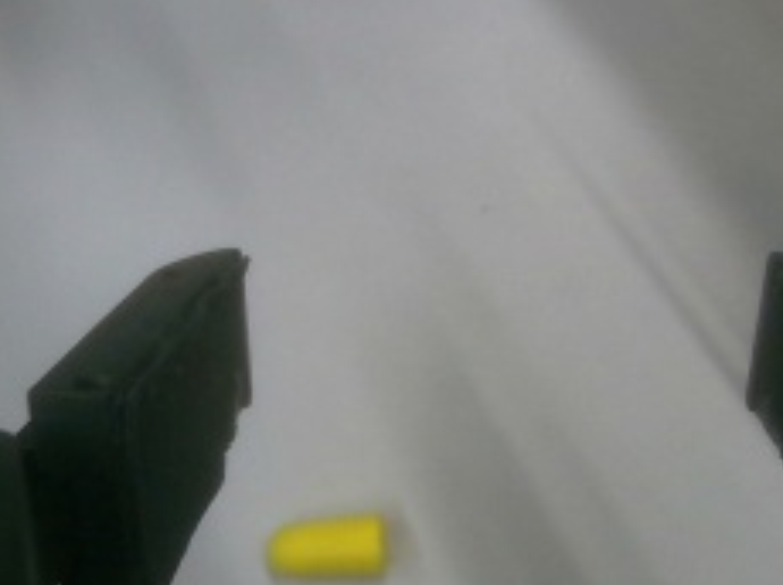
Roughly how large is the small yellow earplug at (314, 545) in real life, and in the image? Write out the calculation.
Real size ~ 2.5 cm
Edge pixels: (270, 545), (389, 545)
Size in pixels = 389 - 270 = 119 px
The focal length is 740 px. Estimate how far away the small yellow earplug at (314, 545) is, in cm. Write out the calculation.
Distance from the camera = focal length * real size / size in pixels = 740 * 2.5 / 119 = 15.5 cm
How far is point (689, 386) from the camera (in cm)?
17.8
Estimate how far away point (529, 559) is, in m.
0.161
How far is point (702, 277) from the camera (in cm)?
19.2
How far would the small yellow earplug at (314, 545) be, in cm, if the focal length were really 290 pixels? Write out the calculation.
Distance from the camera = focal length * real size / size in pixels = 290 * 2.5 / 119 = 6.1 cm
